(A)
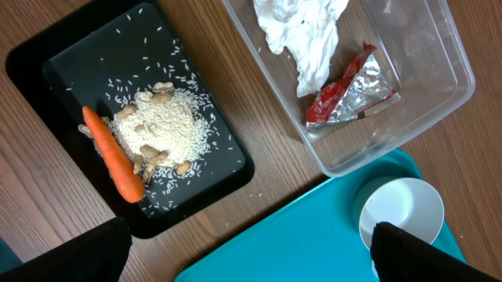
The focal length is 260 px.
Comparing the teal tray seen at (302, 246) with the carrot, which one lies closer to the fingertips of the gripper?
The carrot.
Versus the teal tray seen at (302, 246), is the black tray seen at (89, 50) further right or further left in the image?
Left.
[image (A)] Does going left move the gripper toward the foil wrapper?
No.
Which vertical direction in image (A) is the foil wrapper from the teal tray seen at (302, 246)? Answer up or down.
Up.
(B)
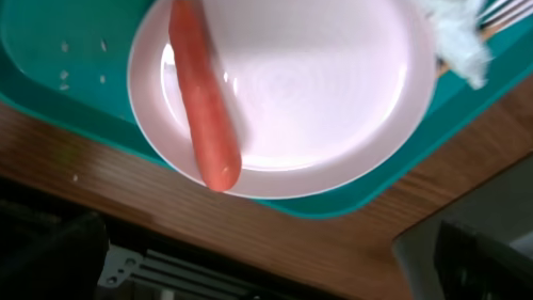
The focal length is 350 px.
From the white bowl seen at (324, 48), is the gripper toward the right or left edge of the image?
Left.
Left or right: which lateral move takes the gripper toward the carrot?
Left.
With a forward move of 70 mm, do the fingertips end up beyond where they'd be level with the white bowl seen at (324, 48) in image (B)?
No.
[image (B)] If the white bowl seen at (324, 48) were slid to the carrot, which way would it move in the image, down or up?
Down.
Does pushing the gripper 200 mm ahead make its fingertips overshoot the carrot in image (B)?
Yes.
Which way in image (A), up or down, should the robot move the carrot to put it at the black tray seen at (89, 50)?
Up.
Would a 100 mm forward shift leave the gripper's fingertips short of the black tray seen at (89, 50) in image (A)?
Yes.
